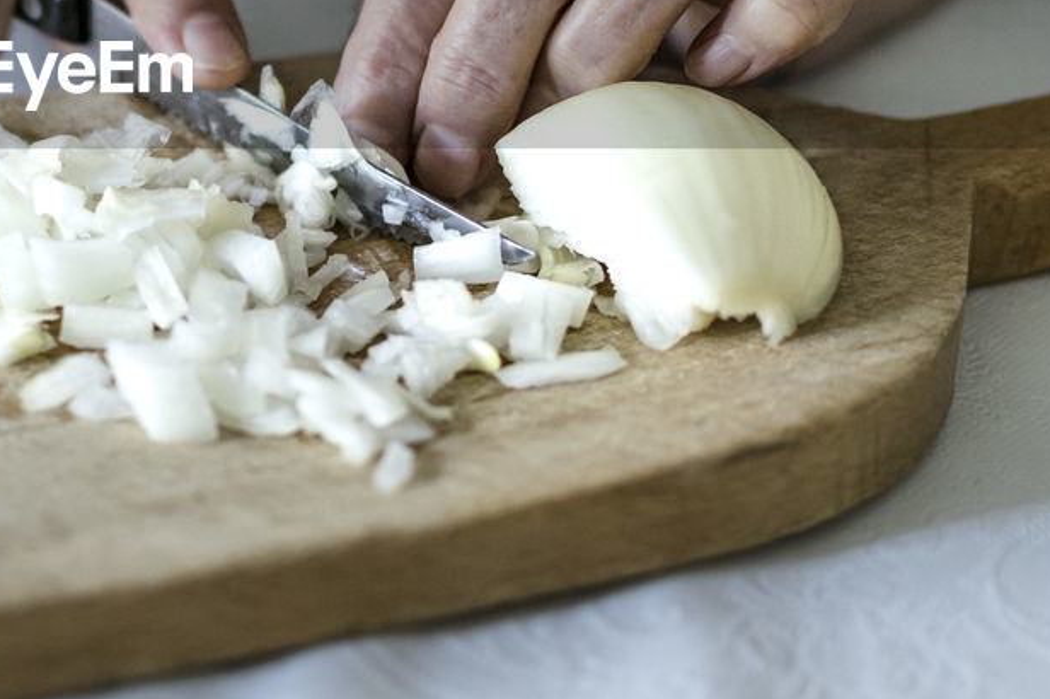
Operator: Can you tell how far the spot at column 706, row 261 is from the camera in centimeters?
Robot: 37.4 centimeters
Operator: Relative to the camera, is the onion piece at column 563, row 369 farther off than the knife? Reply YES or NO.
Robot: NO
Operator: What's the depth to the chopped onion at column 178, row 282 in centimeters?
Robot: 38.4 centimeters
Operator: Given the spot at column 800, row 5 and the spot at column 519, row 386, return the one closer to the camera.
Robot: The spot at column 519, row 386
